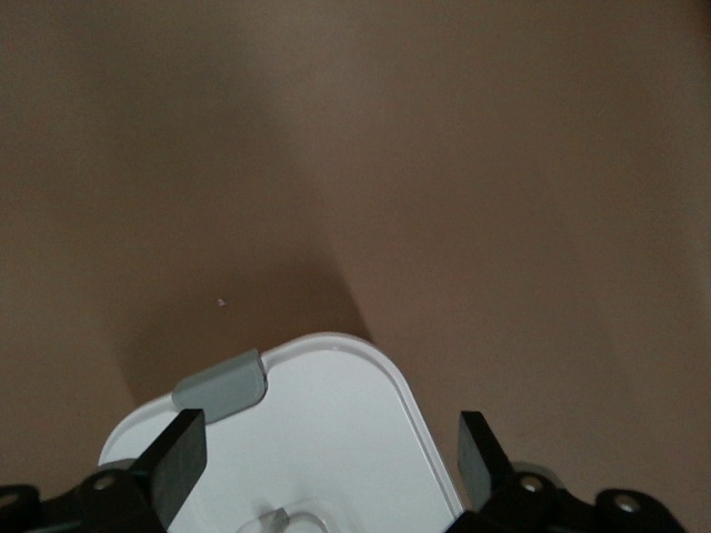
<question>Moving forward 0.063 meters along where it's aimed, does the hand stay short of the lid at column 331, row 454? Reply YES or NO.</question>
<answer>YES</answer>
